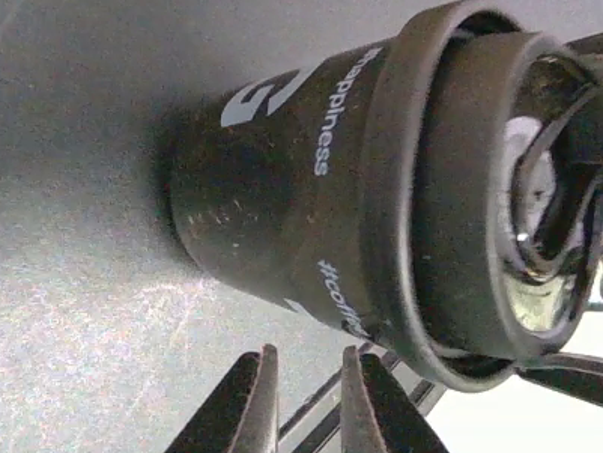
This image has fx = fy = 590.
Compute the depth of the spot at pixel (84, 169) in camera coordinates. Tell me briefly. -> 16.1 centimeters, roughly.
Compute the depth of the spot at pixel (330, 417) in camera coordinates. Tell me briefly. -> 24.4 centimeters, roughly.
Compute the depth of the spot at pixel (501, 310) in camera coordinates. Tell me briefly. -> 10.9 centimeters, roughly.
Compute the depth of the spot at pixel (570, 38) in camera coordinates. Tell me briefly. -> 40.8 centimeters, roughly.
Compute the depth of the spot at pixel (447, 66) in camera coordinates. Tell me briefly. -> 11.3 centimeters, roughly.
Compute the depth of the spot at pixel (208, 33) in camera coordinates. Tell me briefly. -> 18.6 centimeters, roughly.
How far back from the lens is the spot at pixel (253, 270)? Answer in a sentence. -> Its depth is about 14.9 centimeters.
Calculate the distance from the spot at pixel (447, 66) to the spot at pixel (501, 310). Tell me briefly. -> Estimated: 4.7 centimeters.
